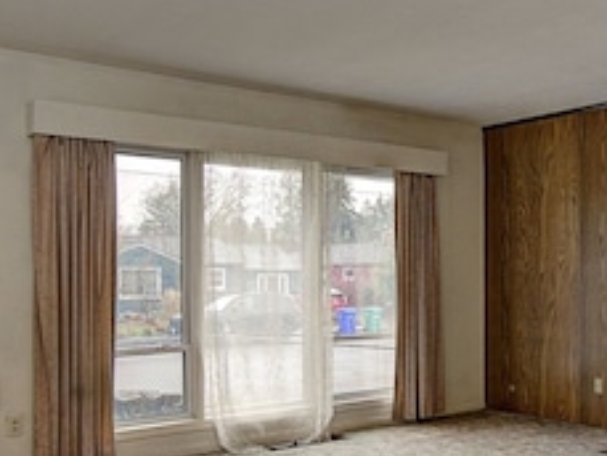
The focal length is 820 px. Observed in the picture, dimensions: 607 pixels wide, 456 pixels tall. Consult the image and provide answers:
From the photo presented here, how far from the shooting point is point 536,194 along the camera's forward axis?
6355mm

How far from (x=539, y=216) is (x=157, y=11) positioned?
358cm

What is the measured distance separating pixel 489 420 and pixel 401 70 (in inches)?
113

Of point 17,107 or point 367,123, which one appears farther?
point 367,123

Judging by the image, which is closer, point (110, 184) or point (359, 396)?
point (110, 184)

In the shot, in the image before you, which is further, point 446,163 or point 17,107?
point 446,163

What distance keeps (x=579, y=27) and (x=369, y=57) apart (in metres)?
1.20

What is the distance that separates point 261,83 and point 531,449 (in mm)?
2976

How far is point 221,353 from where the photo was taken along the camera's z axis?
5.35 metres

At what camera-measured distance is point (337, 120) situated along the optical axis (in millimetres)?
5986

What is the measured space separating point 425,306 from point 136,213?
2332 millimetres

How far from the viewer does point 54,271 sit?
479cm

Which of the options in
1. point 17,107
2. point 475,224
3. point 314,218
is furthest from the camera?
point 475,224

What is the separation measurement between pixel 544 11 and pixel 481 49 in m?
0.69

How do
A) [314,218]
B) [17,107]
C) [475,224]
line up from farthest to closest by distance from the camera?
[475,224] > [314,218] > [17,107]

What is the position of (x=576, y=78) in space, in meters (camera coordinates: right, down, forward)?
(1.77, -0.97, 5.12)

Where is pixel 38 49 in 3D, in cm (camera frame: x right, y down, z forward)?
(-144, -99, 475)

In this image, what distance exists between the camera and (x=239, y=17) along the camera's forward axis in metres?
4.03

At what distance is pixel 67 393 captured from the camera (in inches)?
188

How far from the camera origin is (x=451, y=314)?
657 centimetres

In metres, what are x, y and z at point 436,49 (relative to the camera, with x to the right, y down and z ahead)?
(0.75, -0.99, 4.50)

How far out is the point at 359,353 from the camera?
20.1 ft

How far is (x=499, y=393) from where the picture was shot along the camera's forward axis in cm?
665
